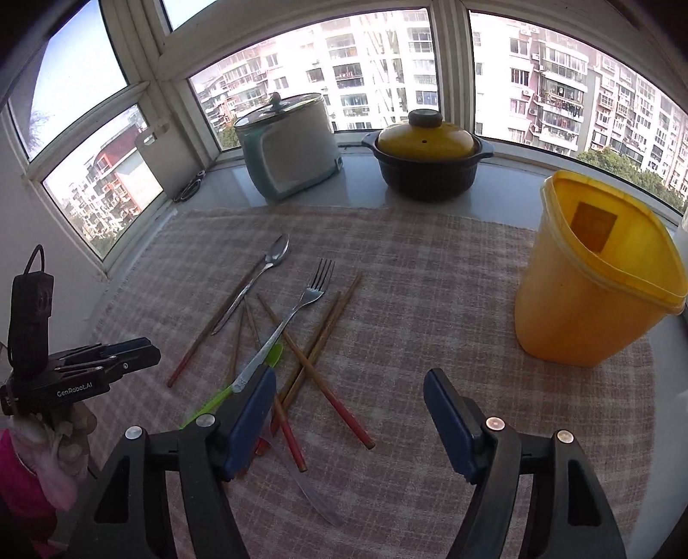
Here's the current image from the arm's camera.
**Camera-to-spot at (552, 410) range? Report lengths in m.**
0.170

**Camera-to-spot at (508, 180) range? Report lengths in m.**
0.363

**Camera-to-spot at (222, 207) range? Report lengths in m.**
0.478

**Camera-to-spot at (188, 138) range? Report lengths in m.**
0.553

